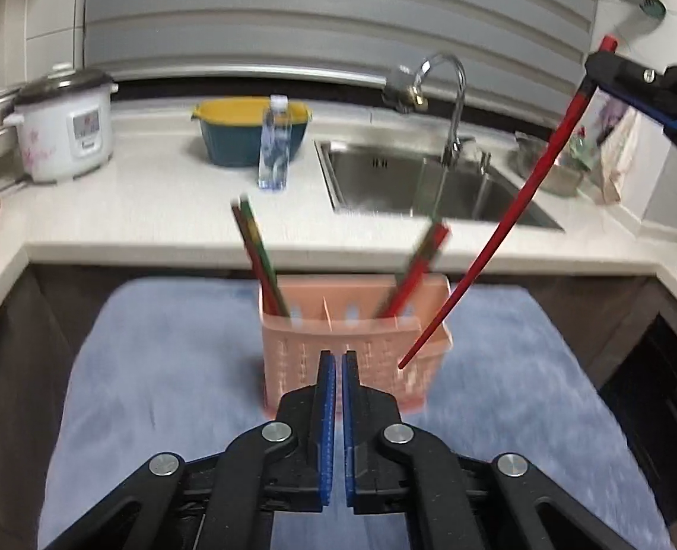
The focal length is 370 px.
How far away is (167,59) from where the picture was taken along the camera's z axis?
0.82 metres

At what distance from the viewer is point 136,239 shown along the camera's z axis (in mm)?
500

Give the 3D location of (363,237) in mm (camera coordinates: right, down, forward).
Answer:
(40, -61, 591)

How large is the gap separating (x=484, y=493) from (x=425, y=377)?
30.7cm

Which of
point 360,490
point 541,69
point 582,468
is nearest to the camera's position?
point 360,490

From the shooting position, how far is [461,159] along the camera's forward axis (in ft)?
3.50

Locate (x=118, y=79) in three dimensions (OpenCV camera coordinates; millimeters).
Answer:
(-646, -569, 815)

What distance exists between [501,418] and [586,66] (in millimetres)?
384

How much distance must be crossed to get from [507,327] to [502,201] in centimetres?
56.7

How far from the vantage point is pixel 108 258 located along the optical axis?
19.54 inches

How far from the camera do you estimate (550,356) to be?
1.565 ft

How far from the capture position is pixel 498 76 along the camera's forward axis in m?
0.99

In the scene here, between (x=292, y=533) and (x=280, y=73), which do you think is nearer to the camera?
(x=292, y=533)

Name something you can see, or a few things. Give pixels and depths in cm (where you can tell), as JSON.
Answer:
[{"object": "soft blue towel", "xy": [184, 355], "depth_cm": 41.6}, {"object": "clear plastic water bottle", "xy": [276, 148]}, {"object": "pale speckled stone counter", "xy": [172, 189], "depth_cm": 64.0}, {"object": "pink plastic basket", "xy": [379, 357], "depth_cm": 32.4}]

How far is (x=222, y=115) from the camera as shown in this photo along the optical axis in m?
0.80

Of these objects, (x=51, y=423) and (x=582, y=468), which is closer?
(x=582, y=468)

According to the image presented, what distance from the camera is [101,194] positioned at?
598mm

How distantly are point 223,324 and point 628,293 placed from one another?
106.0 cm
